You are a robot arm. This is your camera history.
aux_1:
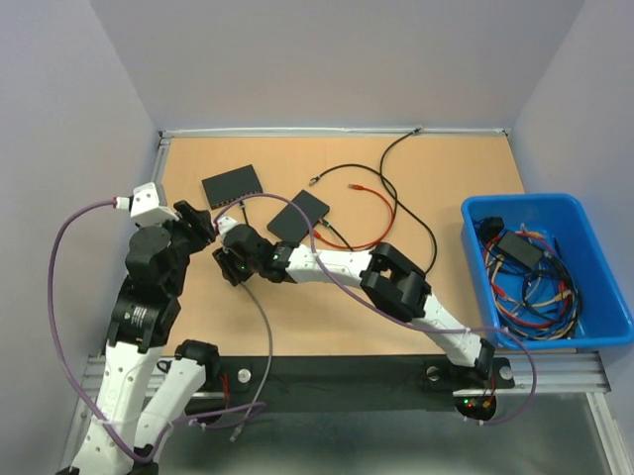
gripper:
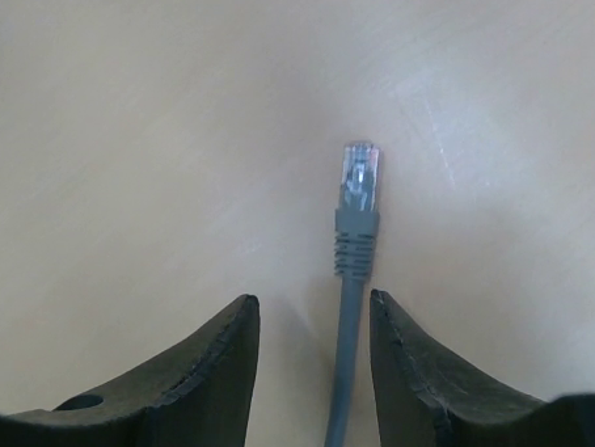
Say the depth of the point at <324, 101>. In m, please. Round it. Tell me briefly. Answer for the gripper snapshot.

Maybe 0.18 meters.

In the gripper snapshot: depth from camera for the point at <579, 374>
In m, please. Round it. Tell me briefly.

Estimated at 0.15 meters.

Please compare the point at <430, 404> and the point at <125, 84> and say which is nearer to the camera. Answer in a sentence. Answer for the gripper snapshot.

The point at <430, 404> is closer to the camera.

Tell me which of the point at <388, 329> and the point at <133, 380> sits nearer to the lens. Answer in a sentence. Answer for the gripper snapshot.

The point at <133, 380> is closest.

